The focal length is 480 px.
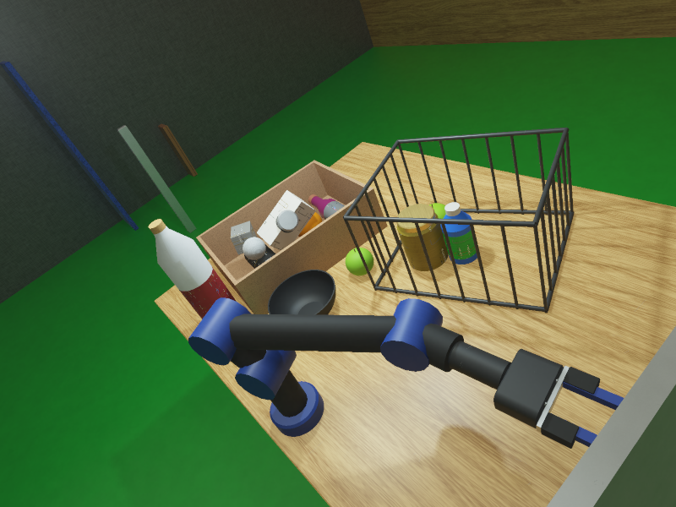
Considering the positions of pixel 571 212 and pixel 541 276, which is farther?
pixel 571 212

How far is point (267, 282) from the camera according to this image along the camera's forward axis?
43.01 inches

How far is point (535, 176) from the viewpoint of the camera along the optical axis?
2303 mm

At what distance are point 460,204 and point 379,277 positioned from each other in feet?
0.978

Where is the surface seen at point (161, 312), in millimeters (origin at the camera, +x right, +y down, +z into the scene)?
(-948, 316, 2559)

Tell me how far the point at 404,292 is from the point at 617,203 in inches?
19.04

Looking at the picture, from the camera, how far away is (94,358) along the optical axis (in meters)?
2.459

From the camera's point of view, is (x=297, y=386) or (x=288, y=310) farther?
(x=288, y=310)

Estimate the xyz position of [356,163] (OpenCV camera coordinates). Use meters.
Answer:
(0.059, -0.290, 1.531)

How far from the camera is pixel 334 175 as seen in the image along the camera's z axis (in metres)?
1.291

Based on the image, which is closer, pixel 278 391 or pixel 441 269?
pixel 278 391

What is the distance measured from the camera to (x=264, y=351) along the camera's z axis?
2.533 feet

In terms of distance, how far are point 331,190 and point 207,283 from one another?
0.500 meters

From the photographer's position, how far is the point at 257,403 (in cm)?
93.6

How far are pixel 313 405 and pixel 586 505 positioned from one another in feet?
1.952

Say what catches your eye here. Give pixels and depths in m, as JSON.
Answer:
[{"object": "bottle", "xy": [188, 268], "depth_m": 1.004}, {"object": "bowl", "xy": [304, 294], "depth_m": 1.110}, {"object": "box", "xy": [278, 234], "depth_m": 1.178}]

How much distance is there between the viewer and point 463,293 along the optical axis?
3.046ft

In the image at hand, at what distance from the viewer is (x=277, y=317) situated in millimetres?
737
